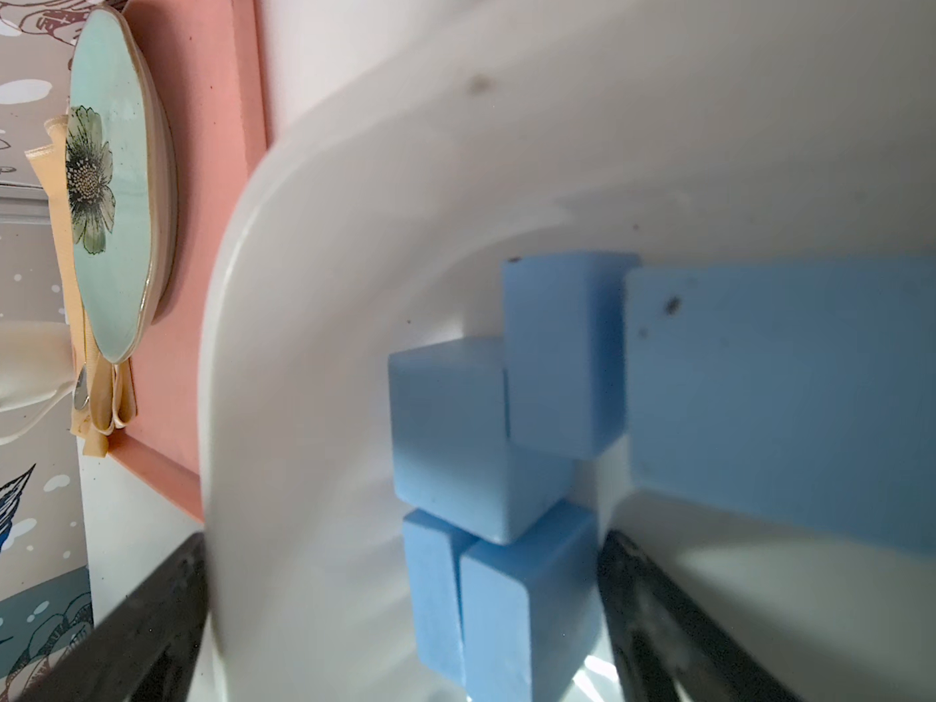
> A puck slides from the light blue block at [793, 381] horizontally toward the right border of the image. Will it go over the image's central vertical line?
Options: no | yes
no
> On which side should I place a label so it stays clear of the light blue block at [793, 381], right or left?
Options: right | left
left
